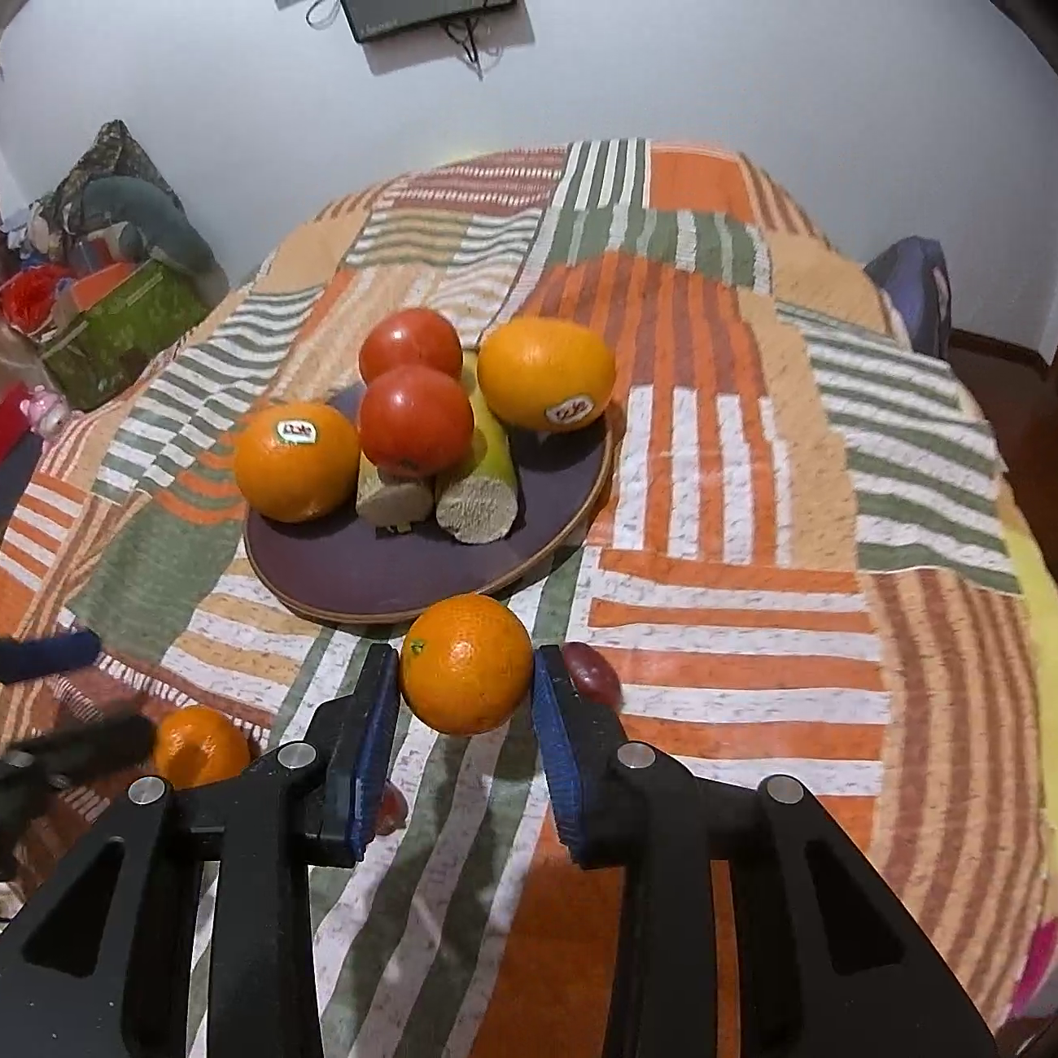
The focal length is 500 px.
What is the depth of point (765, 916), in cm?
4.5
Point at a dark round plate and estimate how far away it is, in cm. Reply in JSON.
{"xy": [341, 570], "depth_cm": 22.9}
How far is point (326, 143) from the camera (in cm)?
102.1
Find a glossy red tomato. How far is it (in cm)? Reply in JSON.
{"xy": [413, 336], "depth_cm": 20.9}
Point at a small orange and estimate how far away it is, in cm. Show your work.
Position in the image: (467, 652)
Opposite edges: (466, 594), (466, 735)
Apparent span = 735 − 594 = 141 px
Actual span ≈ 3.3 cm
Depth = focal length × actual span ÷ apparent span = 500 × 3.3 ÷ 141 = 11.7 cm
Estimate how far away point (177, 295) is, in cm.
132.5
